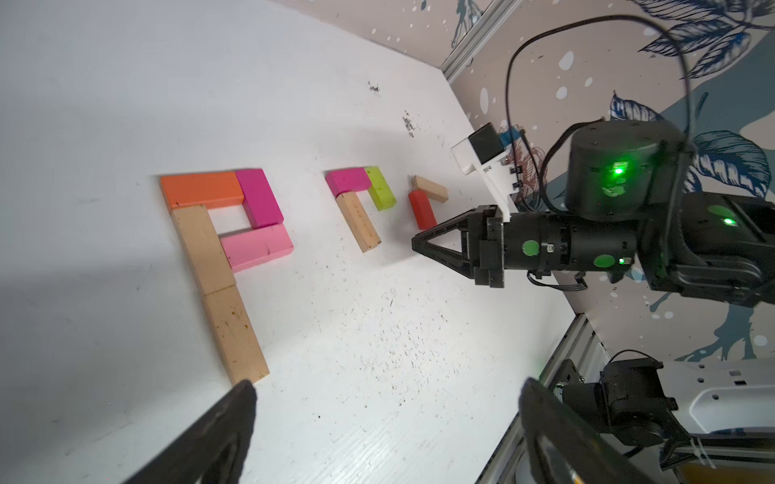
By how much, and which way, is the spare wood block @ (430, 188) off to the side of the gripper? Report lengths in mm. Right: 78 mm.
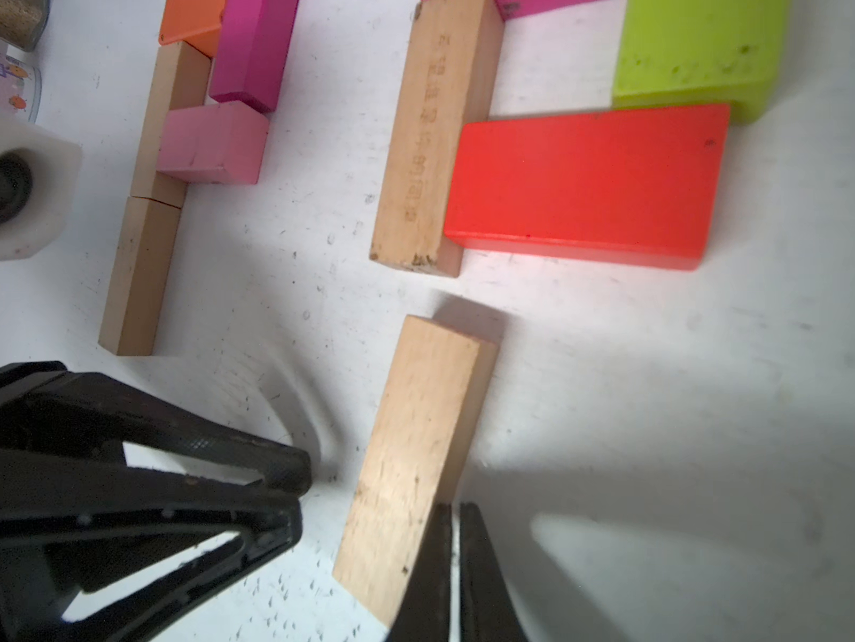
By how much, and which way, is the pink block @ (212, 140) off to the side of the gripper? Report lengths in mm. Left: 105 mm.
